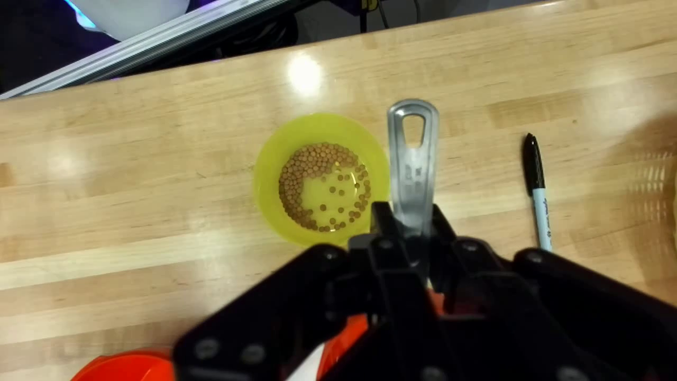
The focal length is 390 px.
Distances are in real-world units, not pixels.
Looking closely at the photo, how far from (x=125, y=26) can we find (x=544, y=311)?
22.23 inches

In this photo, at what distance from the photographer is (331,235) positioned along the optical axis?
0.36 meters

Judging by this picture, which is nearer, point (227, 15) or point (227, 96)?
point (227, 96)

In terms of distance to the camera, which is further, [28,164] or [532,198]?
[28,164]

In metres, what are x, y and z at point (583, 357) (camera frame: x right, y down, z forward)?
(0.047, 0.032, 0.074)

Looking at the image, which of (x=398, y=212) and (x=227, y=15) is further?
(x=227, y=15)

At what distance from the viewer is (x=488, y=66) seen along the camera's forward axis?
0.38 metres

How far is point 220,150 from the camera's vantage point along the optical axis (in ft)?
1.29

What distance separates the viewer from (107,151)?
401mm

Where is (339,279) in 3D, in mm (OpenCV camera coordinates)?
(0, 26, 115)

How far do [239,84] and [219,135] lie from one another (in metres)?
0.06

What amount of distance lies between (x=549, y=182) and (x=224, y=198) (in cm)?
31.0

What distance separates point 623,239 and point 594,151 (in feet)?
0.27

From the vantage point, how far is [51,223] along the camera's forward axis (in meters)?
0.40

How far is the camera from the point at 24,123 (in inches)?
15.96

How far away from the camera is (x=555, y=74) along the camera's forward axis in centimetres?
37.2

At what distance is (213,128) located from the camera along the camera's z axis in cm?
39.7

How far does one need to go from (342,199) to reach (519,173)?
0.17m

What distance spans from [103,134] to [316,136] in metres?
0.23

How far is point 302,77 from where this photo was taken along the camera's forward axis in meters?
0.39

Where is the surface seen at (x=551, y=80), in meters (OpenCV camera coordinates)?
(0.203, -0.106, 0.372)

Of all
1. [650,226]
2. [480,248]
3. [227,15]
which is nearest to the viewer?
[480,248]

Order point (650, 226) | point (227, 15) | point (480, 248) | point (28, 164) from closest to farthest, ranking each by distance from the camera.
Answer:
point (480, 248) < point (650, 226) < point (28, 164) < point (227, 15)
